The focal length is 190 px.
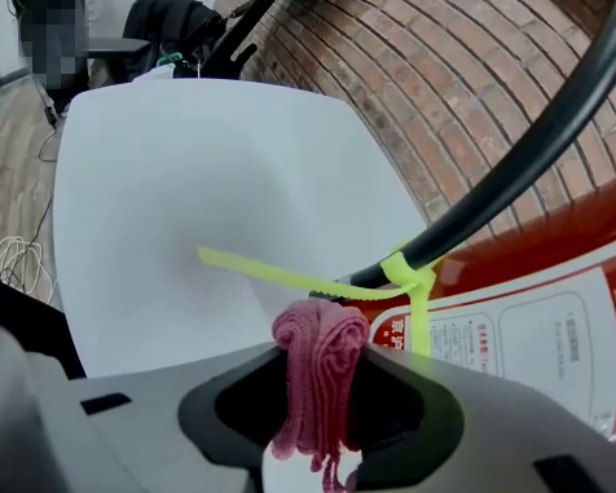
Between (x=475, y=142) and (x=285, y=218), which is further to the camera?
(x=475, y=142)

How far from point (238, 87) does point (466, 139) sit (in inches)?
17.84

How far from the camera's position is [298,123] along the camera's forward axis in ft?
1.07

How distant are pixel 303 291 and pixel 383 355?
145 millimetres

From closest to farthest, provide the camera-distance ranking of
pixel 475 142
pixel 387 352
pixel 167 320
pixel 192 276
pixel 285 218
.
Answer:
pixel 387 352
pixel 167 320
pixel 192 276
pixel 285 218
pixel 475 142

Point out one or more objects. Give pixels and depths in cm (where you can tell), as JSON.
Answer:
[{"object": "bunched pink cloth", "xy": [317, 373], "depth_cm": 8.2}, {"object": "yellow-green zip tie", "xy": [412, 282]}, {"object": "hose", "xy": [535, 166]}, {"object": "white label", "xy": [561, 334]}]

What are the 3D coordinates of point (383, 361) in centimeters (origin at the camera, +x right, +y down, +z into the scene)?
(3.2, 5.0, 7.4)

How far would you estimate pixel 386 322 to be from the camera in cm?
9.5

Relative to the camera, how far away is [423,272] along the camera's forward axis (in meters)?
0.08

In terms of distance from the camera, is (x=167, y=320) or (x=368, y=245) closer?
(x=167, y=320)

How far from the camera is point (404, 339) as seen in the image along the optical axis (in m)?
0.08

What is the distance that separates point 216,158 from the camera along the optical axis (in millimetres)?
223

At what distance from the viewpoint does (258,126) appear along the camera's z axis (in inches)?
10.84

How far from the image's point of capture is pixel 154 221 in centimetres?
16.7

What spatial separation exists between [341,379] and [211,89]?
409mm

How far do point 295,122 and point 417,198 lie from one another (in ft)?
1.06

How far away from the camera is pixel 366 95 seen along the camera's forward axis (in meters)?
0.43

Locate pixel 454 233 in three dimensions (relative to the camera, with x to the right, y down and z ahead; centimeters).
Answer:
(5.4, -0.5, 6.1)
